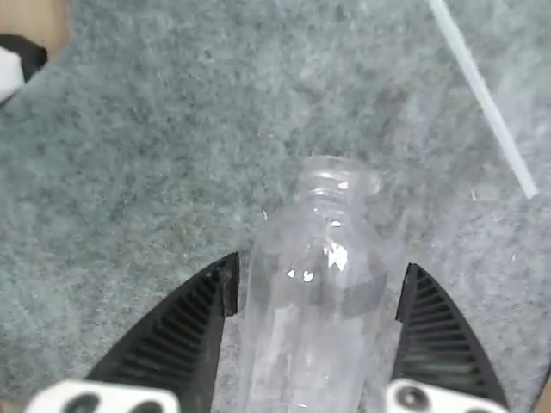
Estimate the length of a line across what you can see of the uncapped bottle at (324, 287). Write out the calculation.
True size ≈ 5.0 cm
Edges: (249, 280), (382, 294)
Size in the image = sqrt((382 - 249)^2 + (294 - 280)^2) = 134 px
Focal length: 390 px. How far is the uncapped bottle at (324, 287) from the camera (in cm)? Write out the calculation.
Depth = focal length * true size / size in the image = 390 * 5.0 / 134 = 14.6 cm
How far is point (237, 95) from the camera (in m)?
0.123
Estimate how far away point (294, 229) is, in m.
0.139
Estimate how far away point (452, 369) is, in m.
0.083
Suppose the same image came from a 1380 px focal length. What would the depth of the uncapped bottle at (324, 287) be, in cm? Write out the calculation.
Depth = focal length * true size / size in the image = 1380 * 5.0 / 134 = 51.5 cm
